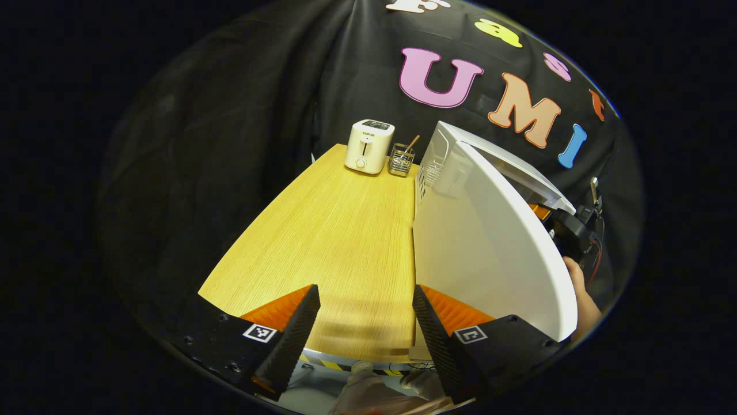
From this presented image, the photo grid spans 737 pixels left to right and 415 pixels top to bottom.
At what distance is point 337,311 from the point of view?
232mm

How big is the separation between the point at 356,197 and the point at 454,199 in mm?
267

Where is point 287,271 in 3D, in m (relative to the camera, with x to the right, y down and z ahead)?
(-0.130, 0.111, 0.262)

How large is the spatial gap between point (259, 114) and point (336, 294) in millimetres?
574

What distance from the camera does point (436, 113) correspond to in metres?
0.603

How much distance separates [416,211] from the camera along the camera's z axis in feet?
1.439

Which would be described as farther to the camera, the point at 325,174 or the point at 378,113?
the point at 378,113

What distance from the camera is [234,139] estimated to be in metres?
0.373

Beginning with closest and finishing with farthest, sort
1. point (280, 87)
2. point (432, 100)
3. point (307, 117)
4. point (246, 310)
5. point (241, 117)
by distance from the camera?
point (246, 310)
point (241, 117)
point (280, 87)
point (432, 100)
point (307, 117)

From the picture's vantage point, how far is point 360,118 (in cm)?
69.2

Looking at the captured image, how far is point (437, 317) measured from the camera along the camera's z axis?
9.1 centimetres

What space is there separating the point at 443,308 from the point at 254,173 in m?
0.641

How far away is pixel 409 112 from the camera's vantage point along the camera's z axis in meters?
0.638

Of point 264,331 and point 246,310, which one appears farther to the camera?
point 246,310

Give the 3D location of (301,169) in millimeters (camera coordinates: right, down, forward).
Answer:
(-308, -218, 799)

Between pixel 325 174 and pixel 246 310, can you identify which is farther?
pixel 325 174

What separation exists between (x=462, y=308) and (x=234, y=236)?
0.683 m

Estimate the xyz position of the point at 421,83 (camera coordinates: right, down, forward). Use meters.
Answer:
(0.207, -0.561, 0.534)

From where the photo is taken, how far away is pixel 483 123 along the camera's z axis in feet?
1.808

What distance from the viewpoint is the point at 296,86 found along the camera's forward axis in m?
0.484

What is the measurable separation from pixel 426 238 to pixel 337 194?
0.252 meters

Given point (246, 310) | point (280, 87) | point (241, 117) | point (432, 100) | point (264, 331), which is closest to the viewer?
point (264, 331)

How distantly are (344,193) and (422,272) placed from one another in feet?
0.957
